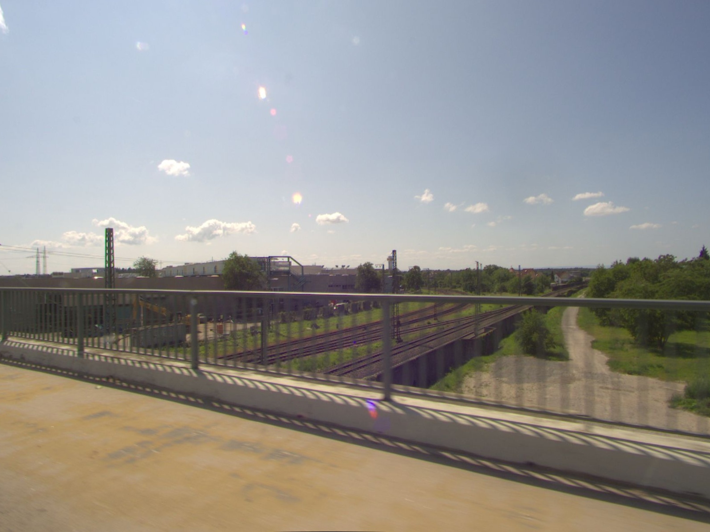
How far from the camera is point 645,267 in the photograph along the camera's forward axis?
77.7m

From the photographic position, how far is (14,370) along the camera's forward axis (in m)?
5.99

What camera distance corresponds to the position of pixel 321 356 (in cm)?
4994

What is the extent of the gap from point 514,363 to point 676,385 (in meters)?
13.1

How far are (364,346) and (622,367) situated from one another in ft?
96.4

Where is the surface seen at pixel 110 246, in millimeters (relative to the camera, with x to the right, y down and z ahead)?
(-16736, -1299, 28840)

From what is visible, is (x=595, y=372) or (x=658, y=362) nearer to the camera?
(x=595, y=372)

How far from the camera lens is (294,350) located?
5586cm

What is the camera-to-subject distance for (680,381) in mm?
38616

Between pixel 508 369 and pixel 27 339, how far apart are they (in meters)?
42.5

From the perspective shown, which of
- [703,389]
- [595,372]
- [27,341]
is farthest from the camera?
[595,372]

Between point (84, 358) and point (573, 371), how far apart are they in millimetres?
45033

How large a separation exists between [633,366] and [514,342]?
644 inches

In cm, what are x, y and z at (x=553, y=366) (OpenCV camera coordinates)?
(1974, 974, 4472)

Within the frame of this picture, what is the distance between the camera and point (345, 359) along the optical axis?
50.2 metres

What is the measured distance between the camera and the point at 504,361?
1858 inches

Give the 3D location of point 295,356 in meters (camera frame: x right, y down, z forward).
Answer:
(-6.65, 9.64, 47.68)

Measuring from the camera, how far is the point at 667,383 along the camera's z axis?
125 ft

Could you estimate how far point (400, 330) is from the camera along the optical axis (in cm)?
7688

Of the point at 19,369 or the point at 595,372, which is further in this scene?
the point at 595,372

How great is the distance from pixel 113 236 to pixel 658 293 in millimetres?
56616

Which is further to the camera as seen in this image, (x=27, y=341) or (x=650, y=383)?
(x=650, y=383)

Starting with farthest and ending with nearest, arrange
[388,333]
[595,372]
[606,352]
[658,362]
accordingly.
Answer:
[606,352]
[658,362]
[595,372]
[388,333]
